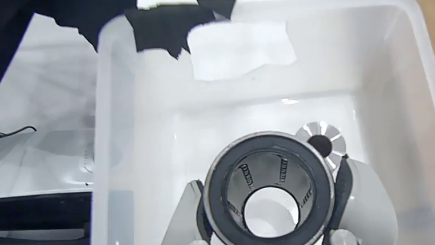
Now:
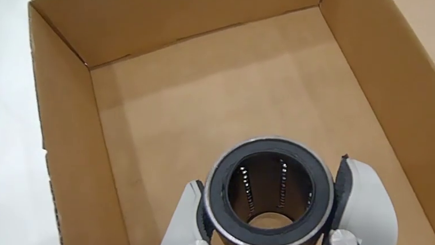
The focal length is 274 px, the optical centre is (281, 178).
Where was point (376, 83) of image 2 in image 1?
out of view
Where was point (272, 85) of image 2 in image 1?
out of view
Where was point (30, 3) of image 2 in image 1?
out of view
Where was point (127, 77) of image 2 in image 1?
out of view
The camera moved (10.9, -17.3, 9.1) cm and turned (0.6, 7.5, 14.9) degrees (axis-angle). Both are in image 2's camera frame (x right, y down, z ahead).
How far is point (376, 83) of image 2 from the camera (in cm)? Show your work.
In image 1: out of view, so can't triangulate
Estimated depth ~ 20.1 cm
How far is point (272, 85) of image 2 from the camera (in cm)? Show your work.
In image 1: out of view, so can't triangulate
Estimated depth ~ 21.5 cm
